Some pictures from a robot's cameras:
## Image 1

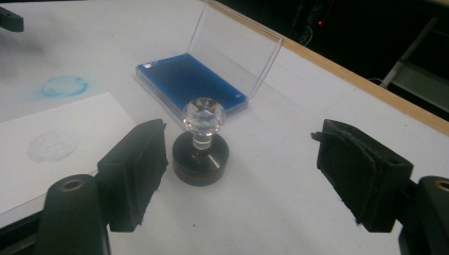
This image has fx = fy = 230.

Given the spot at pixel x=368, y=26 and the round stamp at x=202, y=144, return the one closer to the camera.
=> the round stamp at x=202, y=144
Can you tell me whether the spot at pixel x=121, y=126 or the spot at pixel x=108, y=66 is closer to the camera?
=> the spot at pixel x=121, y=126
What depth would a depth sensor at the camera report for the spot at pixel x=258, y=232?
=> 19.0 centimeters
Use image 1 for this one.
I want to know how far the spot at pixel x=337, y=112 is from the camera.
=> 33.7 centimeters
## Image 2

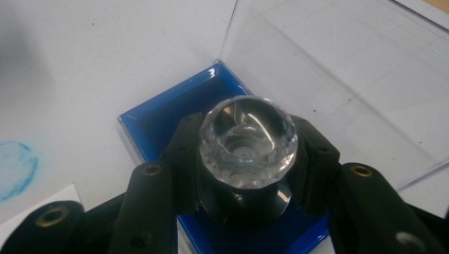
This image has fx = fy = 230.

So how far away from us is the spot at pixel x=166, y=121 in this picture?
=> 15.5 centimeters
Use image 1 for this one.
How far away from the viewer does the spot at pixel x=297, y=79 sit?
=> 38.9 centimeters
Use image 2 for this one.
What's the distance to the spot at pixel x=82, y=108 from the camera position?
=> 17.9 centimeters
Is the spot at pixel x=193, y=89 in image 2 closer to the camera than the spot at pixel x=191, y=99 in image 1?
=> yep
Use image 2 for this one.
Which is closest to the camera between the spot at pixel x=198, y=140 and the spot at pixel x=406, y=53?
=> the spot at pixel x=198, y=140
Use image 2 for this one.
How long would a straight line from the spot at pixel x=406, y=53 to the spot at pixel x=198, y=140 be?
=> 21.5 centimeters
